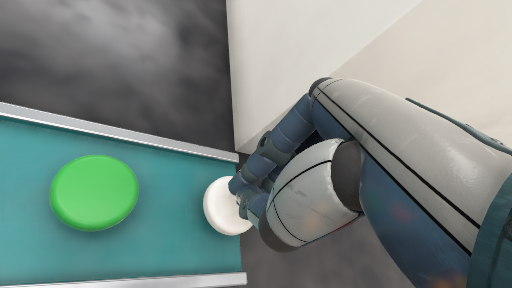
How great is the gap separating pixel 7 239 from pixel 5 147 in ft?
0.176

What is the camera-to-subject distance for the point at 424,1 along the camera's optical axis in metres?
0.157

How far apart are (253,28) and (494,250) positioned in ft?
1.072

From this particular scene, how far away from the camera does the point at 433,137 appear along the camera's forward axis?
6.5cm

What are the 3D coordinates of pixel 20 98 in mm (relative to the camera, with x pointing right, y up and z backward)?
(-178, 34, -203)

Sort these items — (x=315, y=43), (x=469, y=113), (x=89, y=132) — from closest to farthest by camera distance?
(x=89, y=132) < (x=315, y=43) < (x=469, y=113)

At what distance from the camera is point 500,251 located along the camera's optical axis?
4.2 centimetres

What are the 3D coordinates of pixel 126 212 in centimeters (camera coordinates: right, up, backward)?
(-7.5, -4.0, -15.4)

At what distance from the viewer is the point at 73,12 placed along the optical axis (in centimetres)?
26.2

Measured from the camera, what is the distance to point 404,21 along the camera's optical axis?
0.168m

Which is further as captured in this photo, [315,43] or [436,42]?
[315,43]

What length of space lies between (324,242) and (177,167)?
204 millimetres

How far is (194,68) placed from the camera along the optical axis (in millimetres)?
324

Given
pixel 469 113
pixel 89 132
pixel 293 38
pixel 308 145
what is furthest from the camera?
pixel 469 113

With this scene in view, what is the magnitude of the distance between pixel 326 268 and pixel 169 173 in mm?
211

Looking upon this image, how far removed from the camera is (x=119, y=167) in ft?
0.533

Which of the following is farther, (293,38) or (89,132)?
(293,38)

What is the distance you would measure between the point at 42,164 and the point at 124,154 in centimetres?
4.7

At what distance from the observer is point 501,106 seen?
0.269 meters

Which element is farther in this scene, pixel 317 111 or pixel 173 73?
pixel 173 73

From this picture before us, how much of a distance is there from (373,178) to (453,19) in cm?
16.3

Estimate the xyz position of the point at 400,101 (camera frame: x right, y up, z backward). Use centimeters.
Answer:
(4.6, 1.4, -8.6)

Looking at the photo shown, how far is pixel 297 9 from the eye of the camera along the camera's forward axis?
0.844 ft
